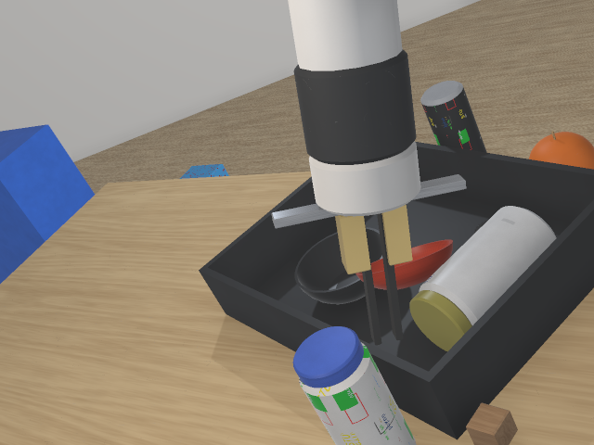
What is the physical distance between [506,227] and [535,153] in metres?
0.154

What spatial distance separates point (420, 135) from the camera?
304.2 centimetres

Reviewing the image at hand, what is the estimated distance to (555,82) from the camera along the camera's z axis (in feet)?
9.642

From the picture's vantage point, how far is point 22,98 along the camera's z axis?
430.9 centimetres

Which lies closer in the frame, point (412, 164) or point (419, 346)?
point (412, 164)

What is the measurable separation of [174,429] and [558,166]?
501mm

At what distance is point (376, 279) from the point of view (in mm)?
804

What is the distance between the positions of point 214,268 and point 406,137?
0.583 metres

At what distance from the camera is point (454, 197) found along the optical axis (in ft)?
3.343

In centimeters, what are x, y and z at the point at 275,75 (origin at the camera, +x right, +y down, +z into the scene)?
(-11.2, -75.7, 415.8)

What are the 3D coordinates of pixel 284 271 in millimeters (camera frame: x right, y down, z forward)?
(-16, 63, 1047)

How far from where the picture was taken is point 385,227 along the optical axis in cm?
48.1

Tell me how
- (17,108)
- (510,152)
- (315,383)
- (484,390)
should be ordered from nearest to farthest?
(315,383)
(484,390)
(510,152)
(17,108)

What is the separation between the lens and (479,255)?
0.777m

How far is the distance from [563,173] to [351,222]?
0.443 meters

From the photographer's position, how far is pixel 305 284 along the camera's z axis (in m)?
0.952

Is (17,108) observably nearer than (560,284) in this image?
No
